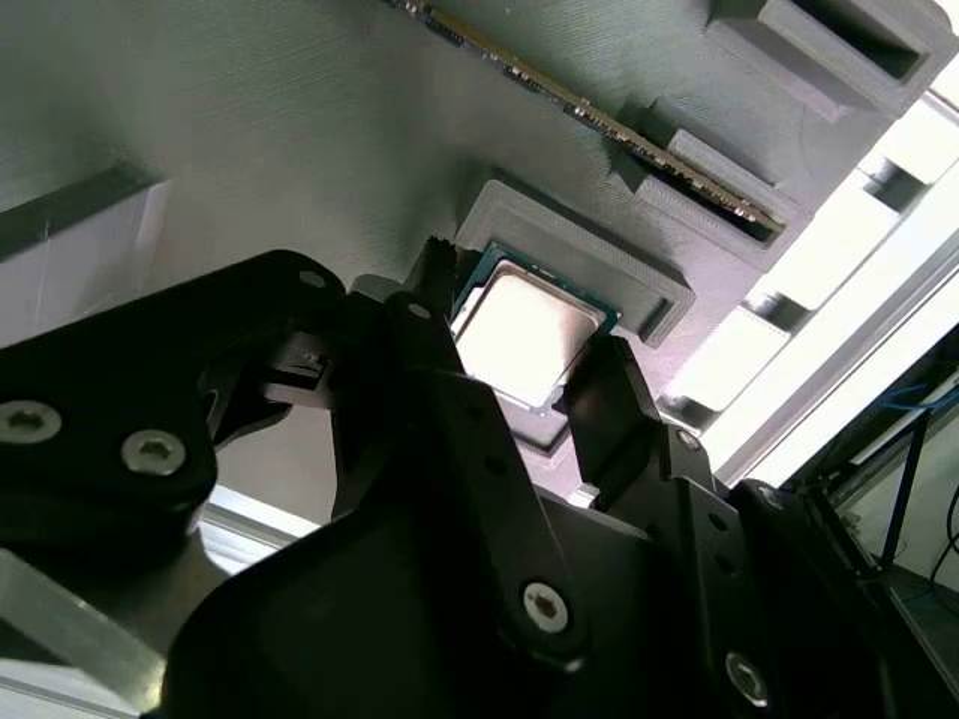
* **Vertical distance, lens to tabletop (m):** 0.143
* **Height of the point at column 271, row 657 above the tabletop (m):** 0.114
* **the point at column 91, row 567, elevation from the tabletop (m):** 0.105
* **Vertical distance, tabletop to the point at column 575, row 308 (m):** 0.017
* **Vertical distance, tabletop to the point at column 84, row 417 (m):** 0.093
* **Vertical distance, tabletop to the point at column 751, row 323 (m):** 0.000
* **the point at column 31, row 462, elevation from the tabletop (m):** 0.101
